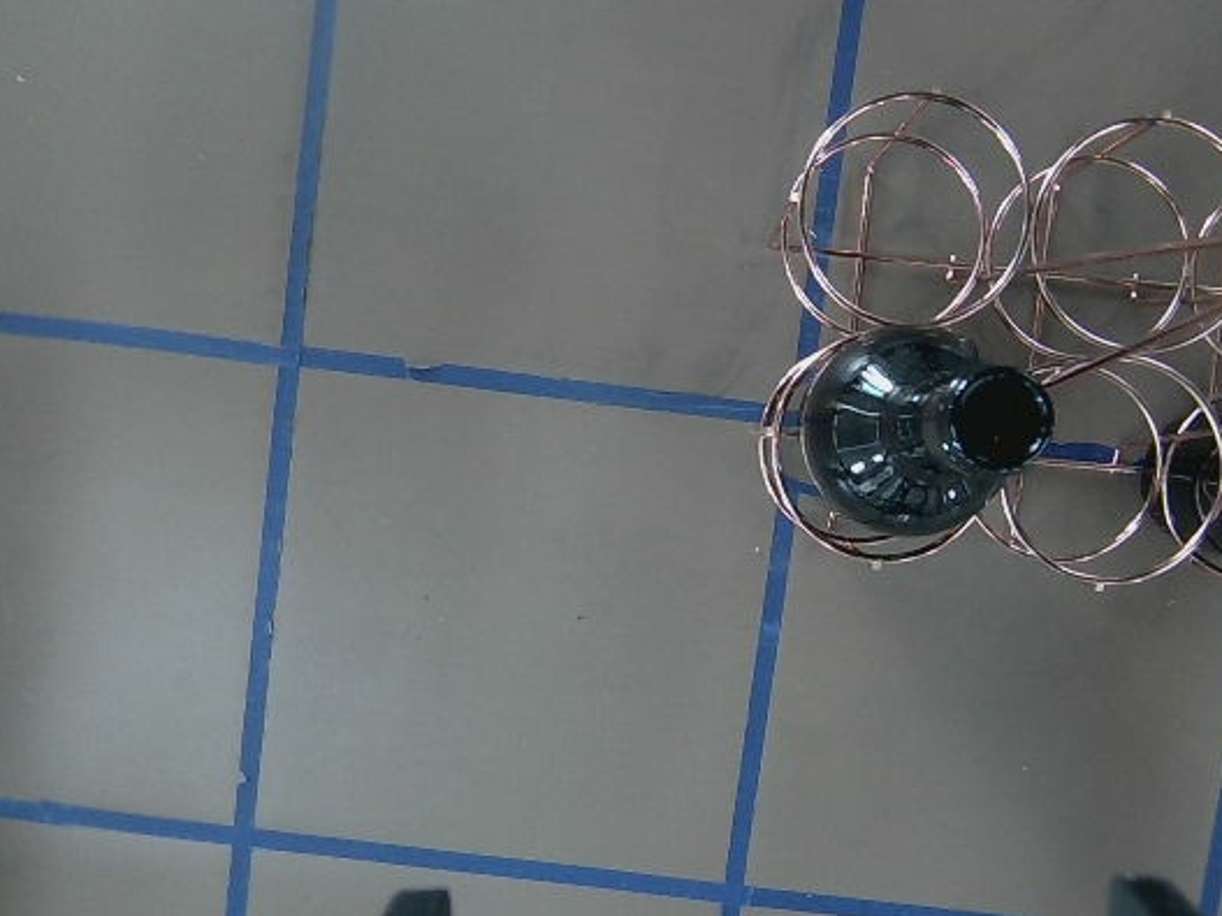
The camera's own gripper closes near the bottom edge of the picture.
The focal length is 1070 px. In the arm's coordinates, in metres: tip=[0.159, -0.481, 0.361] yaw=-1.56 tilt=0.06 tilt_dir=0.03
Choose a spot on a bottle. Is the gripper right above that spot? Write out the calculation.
Bottle: at (963, 418)
Going straight down, the gripper lands at: (723, 605)
Error right in the image ~ 0.054 m
Error up in the image ~ 0.077 m
Image right, in the arm's axes = (cos(yaw), sin(yaw)) = (cos(-1.56), sin(-1.56)) = (0.011, -1.000)
Image up, in the arm's axes = (-sin(yaw), cos(yaw)) = (1.000, 0.011)
Move = error right * image right + error up * image up = 0.054 * (0.011, -1.000) + 0.077 * (1.000, 0.011) = (0.078, -0.053) m
Goal = tip + move = (0.159, -0.481) + (0.078, -0.053) = (0.237, -0.534) m
Length of the move = sqrt(0.078**2 + (-0.053)**2) = 0.094 m
Lined up (within 0.02 m)? 0.094 >= 0.02, so no
